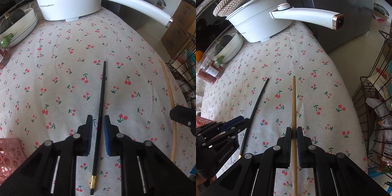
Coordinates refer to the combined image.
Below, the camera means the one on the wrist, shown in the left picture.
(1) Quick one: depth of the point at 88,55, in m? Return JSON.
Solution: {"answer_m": 0.168}
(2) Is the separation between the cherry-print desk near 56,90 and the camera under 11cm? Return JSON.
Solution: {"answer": false}
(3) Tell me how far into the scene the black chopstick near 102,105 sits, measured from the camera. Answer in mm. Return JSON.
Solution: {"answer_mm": 142}
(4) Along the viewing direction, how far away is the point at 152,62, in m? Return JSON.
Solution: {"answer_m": 0.172}
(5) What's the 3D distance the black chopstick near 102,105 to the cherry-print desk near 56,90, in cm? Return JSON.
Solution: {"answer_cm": 8.0}
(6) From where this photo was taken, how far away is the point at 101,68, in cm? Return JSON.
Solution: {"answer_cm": 16.1}
